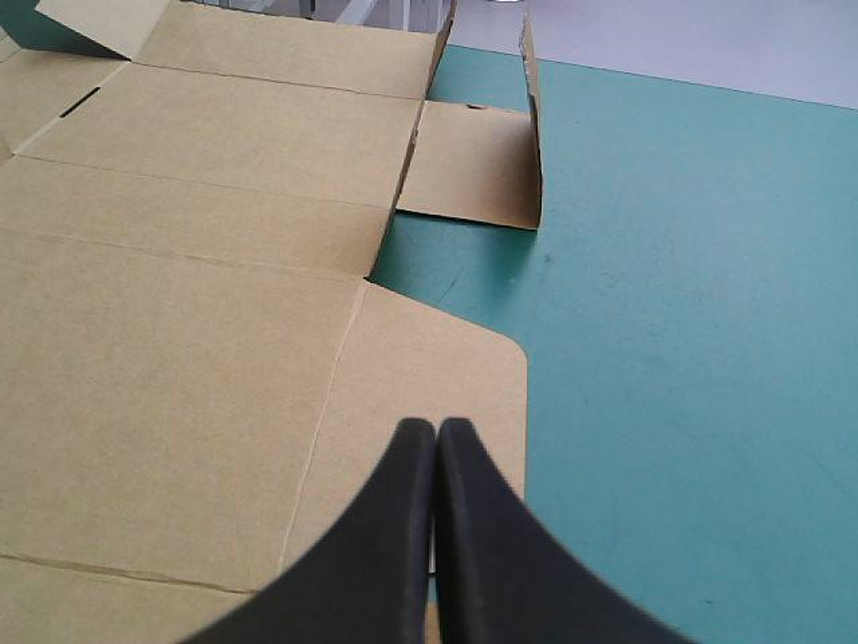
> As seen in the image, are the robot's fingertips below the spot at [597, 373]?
yes
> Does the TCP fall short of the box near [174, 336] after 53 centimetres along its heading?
no
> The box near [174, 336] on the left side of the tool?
yes
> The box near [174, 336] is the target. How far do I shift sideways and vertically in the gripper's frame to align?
left by 13.8 centimetres, down by 7.7 centimetres
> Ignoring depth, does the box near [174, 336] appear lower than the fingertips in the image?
no
